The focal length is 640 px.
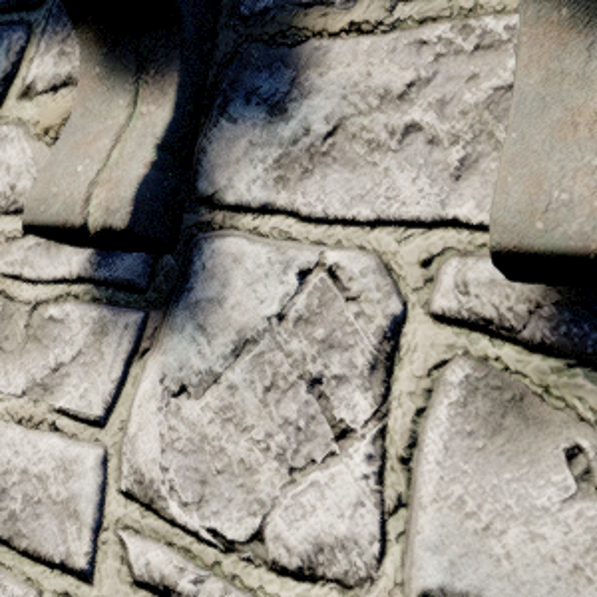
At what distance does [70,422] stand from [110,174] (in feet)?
1.86

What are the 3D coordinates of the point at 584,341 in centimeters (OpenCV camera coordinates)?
(42, 6, 98)

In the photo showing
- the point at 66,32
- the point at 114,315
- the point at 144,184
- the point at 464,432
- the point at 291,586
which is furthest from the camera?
the point at 66,32

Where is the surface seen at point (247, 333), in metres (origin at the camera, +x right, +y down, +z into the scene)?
(-0.10, 0.06, 1.25)

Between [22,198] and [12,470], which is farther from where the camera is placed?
[22,198]

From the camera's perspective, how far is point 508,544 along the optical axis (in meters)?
1.00

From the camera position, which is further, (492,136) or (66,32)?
(66,32)

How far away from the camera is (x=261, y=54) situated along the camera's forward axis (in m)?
1.33

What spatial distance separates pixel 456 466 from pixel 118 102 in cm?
101

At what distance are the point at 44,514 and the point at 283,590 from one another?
1.98 feet

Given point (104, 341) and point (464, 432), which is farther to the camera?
point (104, 341)

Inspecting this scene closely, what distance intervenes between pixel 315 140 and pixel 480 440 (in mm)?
624

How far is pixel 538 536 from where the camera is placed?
0.98 meters

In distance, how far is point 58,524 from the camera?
4.63 ft

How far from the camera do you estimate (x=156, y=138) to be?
1.28 metres

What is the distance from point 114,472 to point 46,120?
3.03ft

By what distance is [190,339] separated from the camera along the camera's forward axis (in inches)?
51.8

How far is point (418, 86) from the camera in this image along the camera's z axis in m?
1.15

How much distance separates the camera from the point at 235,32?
4.50ft

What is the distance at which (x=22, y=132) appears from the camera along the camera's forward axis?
167 centimetres

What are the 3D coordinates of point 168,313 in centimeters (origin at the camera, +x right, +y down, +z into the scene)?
(-28, 3, 135)

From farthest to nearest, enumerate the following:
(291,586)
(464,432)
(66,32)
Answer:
(66,32) → (291,586) → (464,432)

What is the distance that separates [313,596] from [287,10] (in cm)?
113
